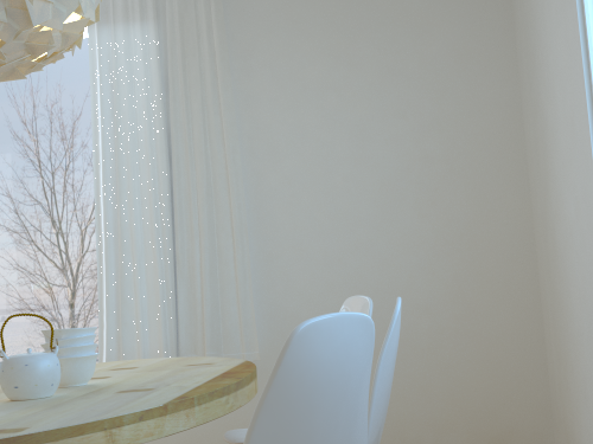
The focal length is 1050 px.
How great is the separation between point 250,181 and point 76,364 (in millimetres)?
2382

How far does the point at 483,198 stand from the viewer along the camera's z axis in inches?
199

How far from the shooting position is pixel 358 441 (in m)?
1.93

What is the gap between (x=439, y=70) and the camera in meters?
5.10

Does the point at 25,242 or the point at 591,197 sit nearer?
the point at 591,197

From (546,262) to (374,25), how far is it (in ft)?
4.74

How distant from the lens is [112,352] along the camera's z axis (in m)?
5.09

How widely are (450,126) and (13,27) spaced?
2.76 m

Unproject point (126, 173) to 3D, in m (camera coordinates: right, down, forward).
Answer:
(-0.83, -0.24, 5.15)

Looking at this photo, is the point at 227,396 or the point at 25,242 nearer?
the point at 227,396

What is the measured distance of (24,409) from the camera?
94.2 inches

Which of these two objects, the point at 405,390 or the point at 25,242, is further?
the point at 25,242

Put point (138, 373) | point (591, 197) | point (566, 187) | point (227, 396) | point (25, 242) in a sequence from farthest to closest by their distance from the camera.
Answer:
point (25, 242), point (566, 187), point (591, 197), point (138, 373), point (227, 396)

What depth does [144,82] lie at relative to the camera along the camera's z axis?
16.9ft

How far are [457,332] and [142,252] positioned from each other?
1558mm

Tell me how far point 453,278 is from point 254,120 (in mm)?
1247

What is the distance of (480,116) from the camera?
199 inches

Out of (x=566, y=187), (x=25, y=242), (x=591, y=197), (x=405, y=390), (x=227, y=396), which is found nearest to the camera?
(x=227, y=396)

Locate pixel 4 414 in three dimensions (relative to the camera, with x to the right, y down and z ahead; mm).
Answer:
(-625, 412, 2299)

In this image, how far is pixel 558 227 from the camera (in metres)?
4.24

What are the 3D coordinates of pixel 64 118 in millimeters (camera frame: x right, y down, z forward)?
(-1177, -527, 5378)

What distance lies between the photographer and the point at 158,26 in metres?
5.20

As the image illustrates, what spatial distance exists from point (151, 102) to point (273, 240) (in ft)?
2.98
